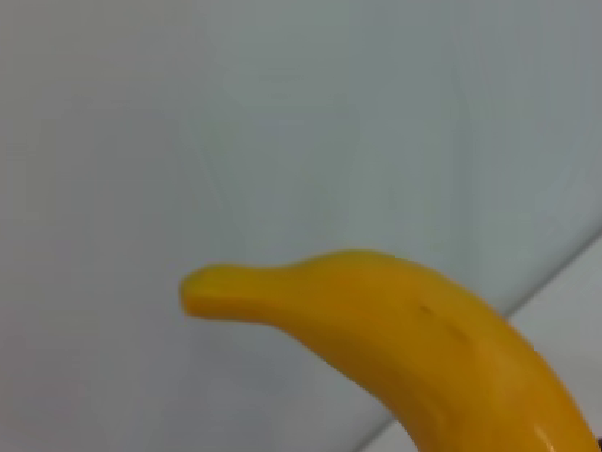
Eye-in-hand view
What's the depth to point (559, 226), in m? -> Looks like 0.619m.
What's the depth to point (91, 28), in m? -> Looks like 0.324m.
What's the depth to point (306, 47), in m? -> Looks like 0.400m.
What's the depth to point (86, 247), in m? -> Looks like 0.349m.
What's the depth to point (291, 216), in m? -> Looks like 0.425m.
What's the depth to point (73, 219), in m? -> Looks like 0.342m.
